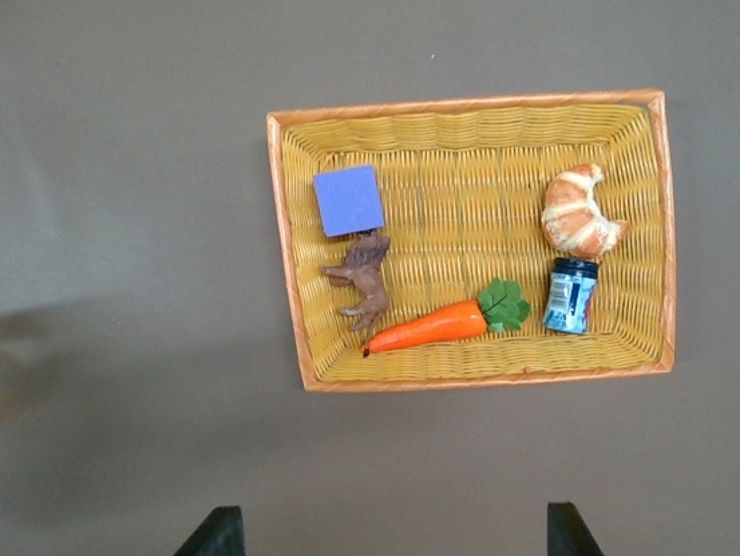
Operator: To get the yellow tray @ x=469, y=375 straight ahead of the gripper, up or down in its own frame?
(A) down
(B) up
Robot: (A) down
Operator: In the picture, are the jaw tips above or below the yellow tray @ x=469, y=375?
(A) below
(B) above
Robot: (A) below
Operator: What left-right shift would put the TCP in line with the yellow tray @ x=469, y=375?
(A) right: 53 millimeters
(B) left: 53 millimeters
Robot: (A) right: 53 millimeters
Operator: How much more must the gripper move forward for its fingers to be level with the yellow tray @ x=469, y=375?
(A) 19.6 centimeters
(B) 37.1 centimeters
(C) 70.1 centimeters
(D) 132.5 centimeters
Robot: (B) 37.1 centimeters
